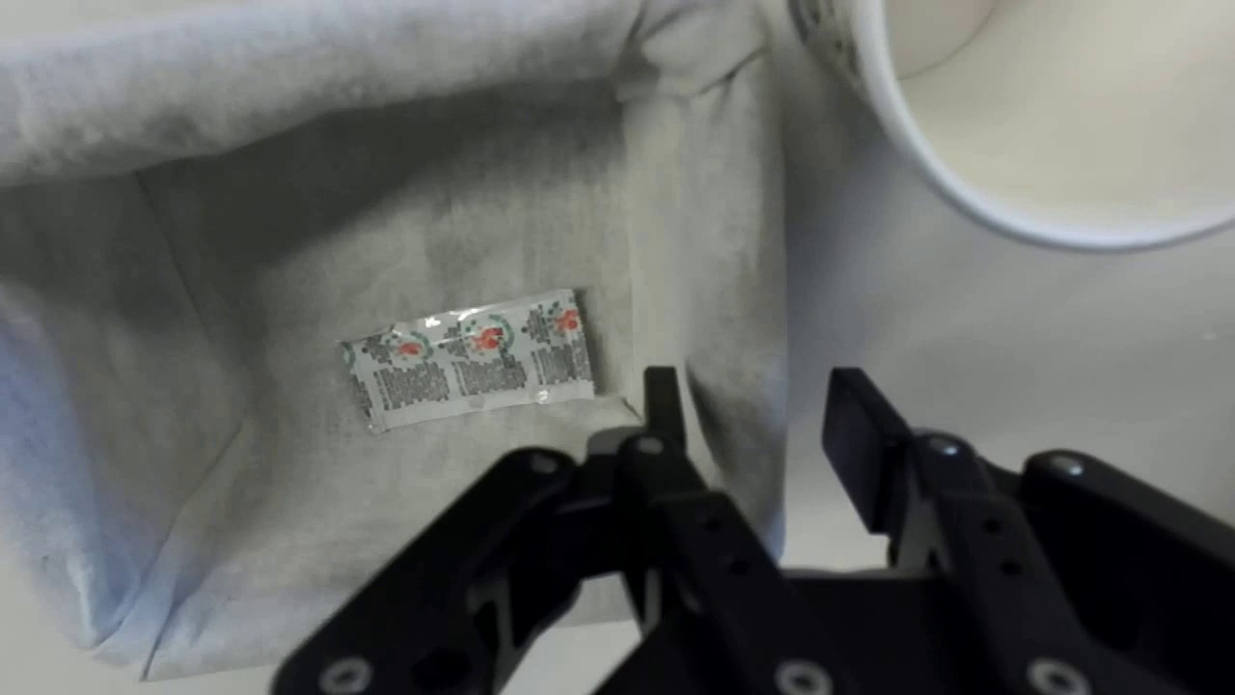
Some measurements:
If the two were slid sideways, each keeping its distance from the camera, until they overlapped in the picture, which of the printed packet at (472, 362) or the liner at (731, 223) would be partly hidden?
The printed packet.
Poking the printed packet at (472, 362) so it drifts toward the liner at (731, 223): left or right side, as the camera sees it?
Left.
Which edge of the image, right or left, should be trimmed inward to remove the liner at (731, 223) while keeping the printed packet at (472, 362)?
Right.
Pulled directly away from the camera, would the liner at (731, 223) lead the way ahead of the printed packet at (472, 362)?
No.
